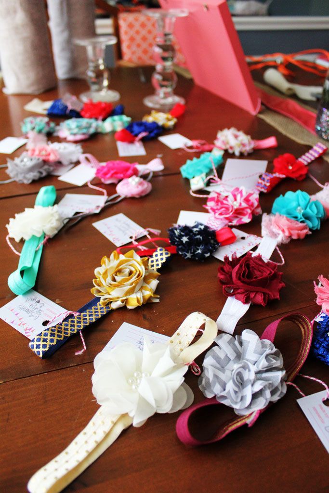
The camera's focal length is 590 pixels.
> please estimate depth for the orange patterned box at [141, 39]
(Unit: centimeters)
146.6 cm, roughly.
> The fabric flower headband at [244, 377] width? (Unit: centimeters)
I'd put it at 6.7 cm.
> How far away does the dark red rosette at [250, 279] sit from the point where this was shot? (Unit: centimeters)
Estimated at 58.0 cm.
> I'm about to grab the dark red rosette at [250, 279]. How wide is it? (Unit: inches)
Best guess: 2.6 in.
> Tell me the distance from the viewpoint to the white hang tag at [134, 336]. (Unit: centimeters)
54.8 cm.
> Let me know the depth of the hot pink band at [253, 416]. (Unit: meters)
It's roughly 0.474 m from the lens.
